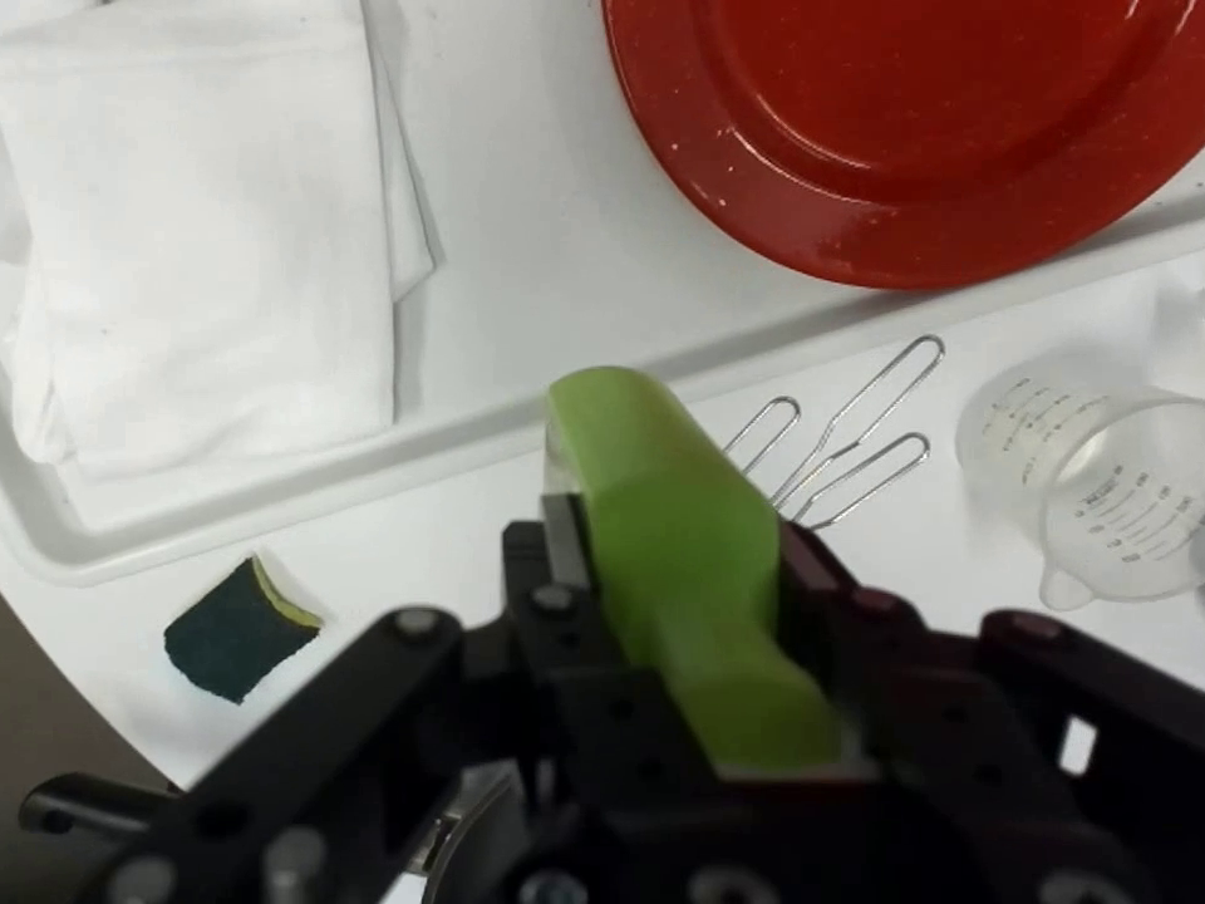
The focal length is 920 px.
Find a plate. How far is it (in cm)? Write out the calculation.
Location: (911, 139)
Opposite edges: (648, 144), (1204, 144)
Size in pixels = 1204 - 648 = 556 px
True size ≈ 21.0 cm
Depth = focal length * true size / size in pixels = 920 * 21.0 / 556 = 34.7 cm
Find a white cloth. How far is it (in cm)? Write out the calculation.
Location: (192, 127)
Opposite edges: (32, 245), (415, 213)
Size in pixels = sqrt((415 - 32)^2 + (245 - 213)^2) = 384 px
True size ≈ 15.2 cm
Depth = focal length * true size / size in pixels = 920 * 15.2 / 384 = 36.4 cm
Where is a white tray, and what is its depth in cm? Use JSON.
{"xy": [588, 278], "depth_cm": 39.8}
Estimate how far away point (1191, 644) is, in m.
0.454
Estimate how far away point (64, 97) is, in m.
0.349
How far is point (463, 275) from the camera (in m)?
0.399
